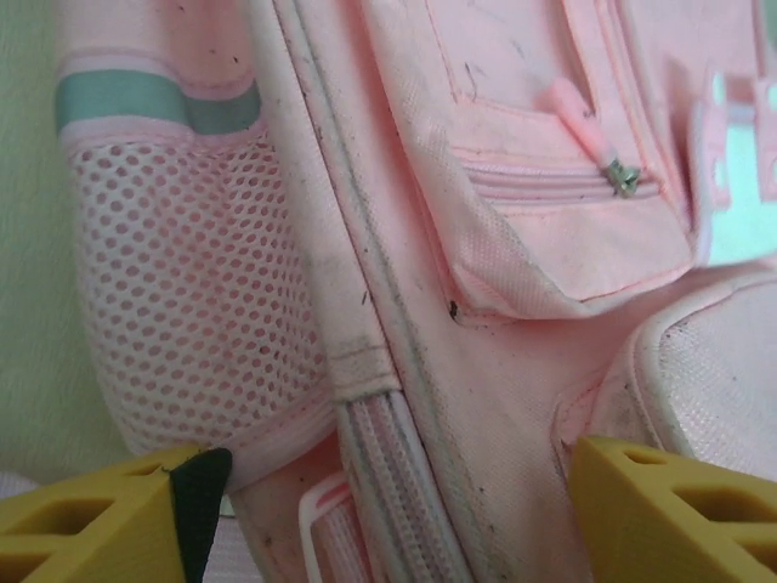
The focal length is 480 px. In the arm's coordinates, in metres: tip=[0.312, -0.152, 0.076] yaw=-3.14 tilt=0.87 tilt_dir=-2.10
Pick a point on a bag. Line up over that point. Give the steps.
Bag: pixel (476, 243)
Where the gripper would land: (387, 461)
Offset right in the image ≈ 0.009 m
Offset up in the image ≈ 0.043 m
Image right, in the arm's axes = (cos(yaw), sin(yaw)) = (cos(-3.14), sin(-3.14)) = (-1.000, -0.002)
Image up, in the arm's axes = (-sin(yaw), cos(yaw)) = (0.002, -1.000)
Move = offset right × image right + offset up × image up = 0.009 × (-1.000, -0.002) + 0.043 × (0.002, -1.000) = (-0.009, -0.043) m
New position = tip + move = (0.312, -0.152) + (-0.009, -0.043) = (0.303, -0.195) m
Length of the move = √((-0.009)² + (-0.043)²) = 0.044 m
Lined up before moving (within 0.02 m)? 0.044 ≥ 0.02, so no
